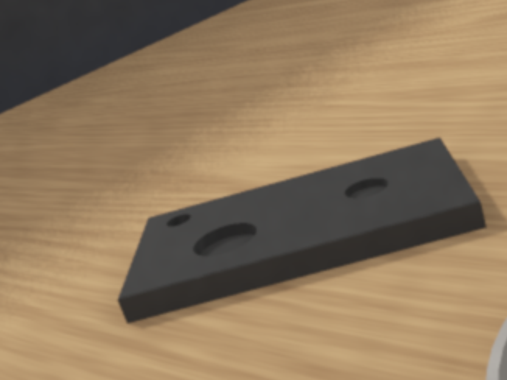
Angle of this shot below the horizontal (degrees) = 20
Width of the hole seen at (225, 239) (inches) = 0.8
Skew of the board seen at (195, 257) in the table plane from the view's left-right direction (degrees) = 2
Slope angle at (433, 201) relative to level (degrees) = 0
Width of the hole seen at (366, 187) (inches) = 0.6
